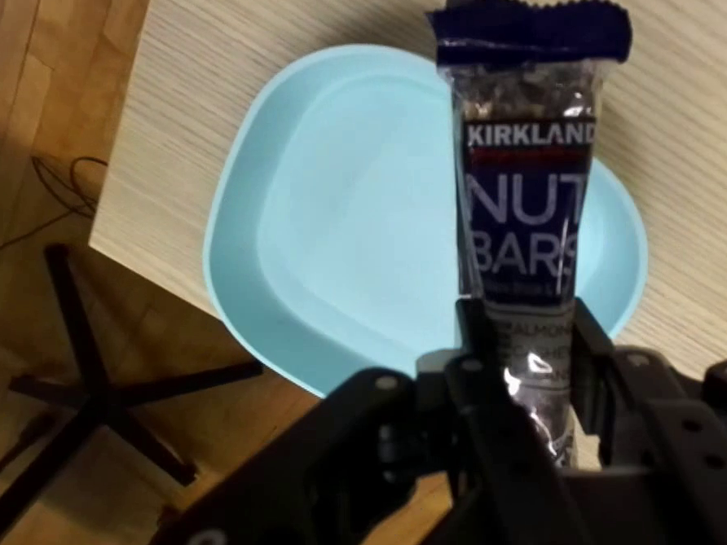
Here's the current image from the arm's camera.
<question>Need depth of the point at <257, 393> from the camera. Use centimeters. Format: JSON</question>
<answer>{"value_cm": 144.4}</answer>
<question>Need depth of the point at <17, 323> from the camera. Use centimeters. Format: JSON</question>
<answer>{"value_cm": 157.8}</answer>
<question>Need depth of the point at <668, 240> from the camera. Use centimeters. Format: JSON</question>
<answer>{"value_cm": 25.4}</answer>
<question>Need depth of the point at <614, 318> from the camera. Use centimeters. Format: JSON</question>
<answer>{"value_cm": 26.9}</answer>
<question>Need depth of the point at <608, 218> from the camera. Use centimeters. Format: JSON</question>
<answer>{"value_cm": 25.1}</answer>
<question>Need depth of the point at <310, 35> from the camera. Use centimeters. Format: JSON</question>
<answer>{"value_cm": 25.5}</answer>
